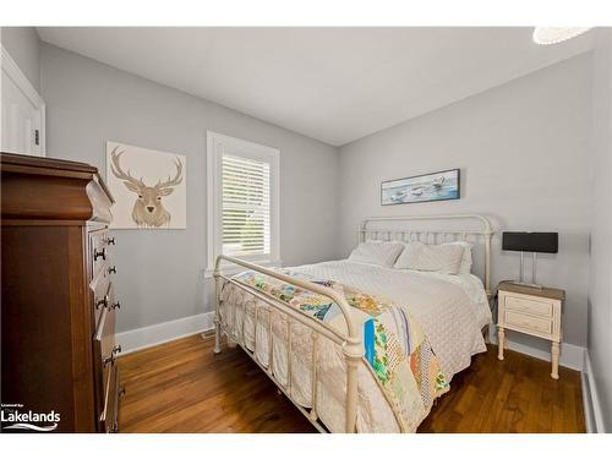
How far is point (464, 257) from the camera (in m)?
2.328
